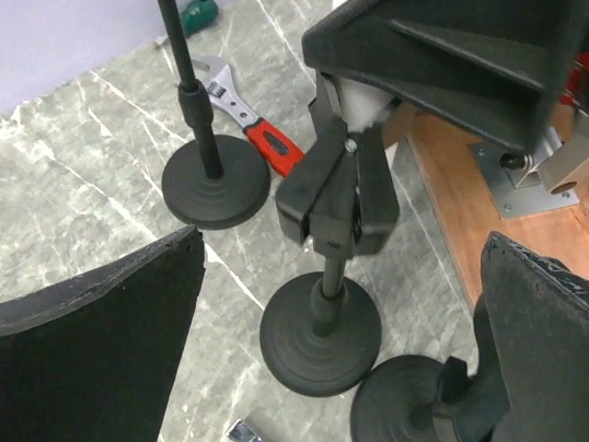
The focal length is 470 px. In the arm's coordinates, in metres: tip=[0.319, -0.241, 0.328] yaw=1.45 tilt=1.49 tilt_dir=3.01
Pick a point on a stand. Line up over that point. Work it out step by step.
Stand: at (216, 174)
Where the gripper would land: (339, 249)
Offset right in the image ≈ -0.113 m
Offset up in the image ≈ 0.205 m
Image right, in the arm's axes = (cos(yaw), sin(yaw)) = (cos(1.45), sin(1.45)) = (0.121, 0.993)
Image up, in the arm's axes = (-sin(yaw), cos(yaw)) = (-0.993, 0.121)
Move = offset right × image right + offset up × image up = -0.113 × (0.121, 0.993) + 0.205 × (-0.993, 0.121) = (-0.217, -0.087) m
Goal = tip + move = (0.319, -0.241) + (-0.217, -0.087) = (0.102, -0.328) m
Distance to move = √((-0.217)² + (-0.087)²) = 0.234 m
Already lined up (within 0.02 m)? 0.234 ≥ 0.02, so no
